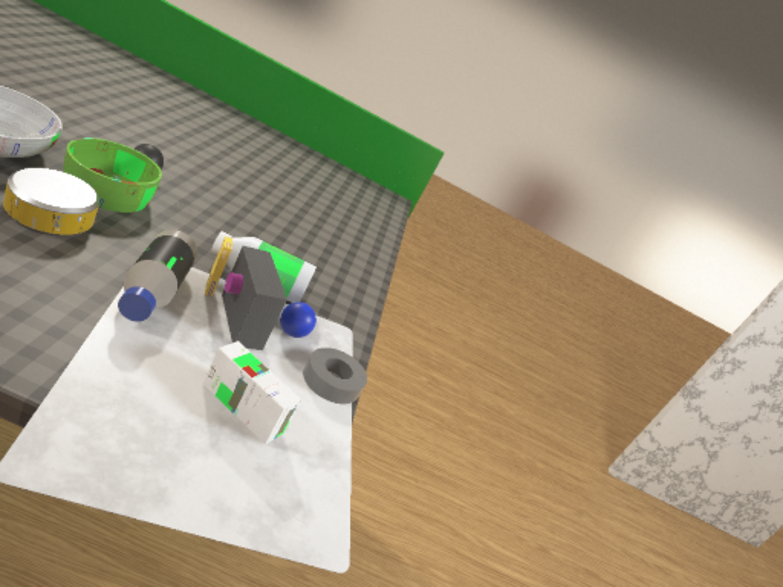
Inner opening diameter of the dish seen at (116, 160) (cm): 10
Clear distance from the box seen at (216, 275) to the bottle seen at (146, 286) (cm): 2
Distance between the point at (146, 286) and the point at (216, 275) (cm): 10
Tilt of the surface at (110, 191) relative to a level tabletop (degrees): 86
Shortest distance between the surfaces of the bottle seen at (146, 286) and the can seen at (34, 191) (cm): 7
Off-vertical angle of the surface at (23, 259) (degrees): 90
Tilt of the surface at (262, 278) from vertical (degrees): 89
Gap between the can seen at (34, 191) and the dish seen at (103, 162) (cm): 1
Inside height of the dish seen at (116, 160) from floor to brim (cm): 4
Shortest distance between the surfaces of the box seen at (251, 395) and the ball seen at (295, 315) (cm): 10
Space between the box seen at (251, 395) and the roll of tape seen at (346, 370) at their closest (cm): 7
